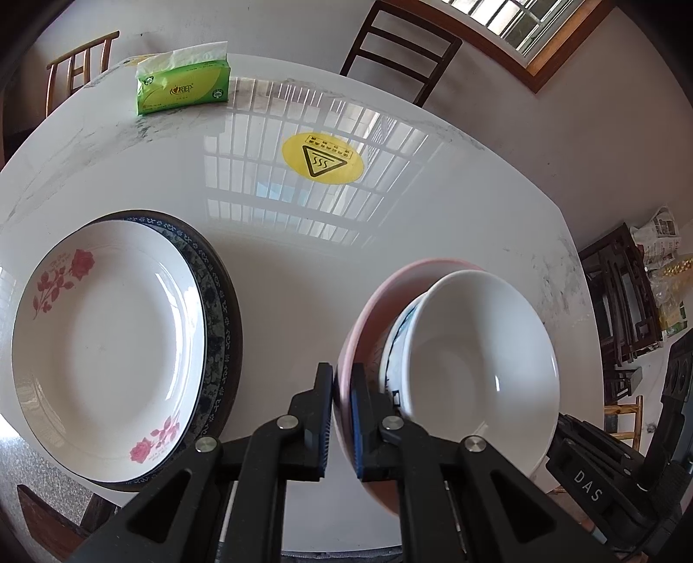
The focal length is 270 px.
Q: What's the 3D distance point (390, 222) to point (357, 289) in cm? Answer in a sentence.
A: It comes to 9.4 cm.
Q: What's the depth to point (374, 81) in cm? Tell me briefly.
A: Depth: 81.2 cm.
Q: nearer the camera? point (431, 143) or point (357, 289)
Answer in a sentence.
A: Point (357, 289) is closer to the camera.
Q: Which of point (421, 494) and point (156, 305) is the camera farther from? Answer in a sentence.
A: That's point (156, 305).
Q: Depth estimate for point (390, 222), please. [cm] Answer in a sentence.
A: It's roughly 27.1 cm from the lens.
